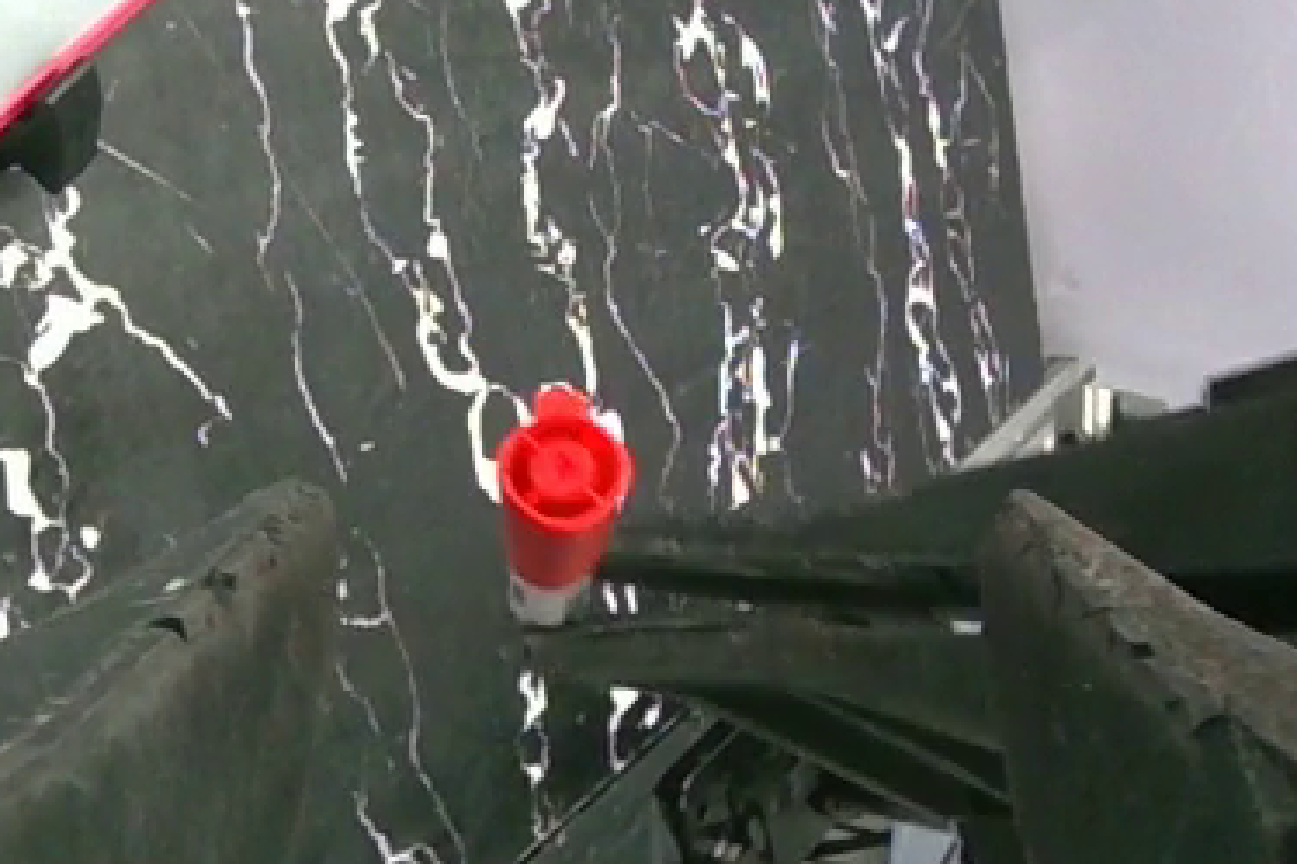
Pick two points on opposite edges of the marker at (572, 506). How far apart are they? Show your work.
Actual size ~ 1.2 cm
Endpoints: (504, 506), (619, 506)
Size in the image = 619 - 504 = 115 px
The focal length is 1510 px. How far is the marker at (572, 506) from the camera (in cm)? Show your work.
Depth = focal length * actual size / size in the image = 1510 * 1.2 / 115 = 15.8 cm
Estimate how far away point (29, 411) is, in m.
0.304
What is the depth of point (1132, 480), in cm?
18.2
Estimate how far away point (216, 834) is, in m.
0.118
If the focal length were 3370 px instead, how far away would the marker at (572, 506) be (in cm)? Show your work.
Depth = focal length * actual size / size in the image = 3370 * 1.2 / 115 = 35.2 cm
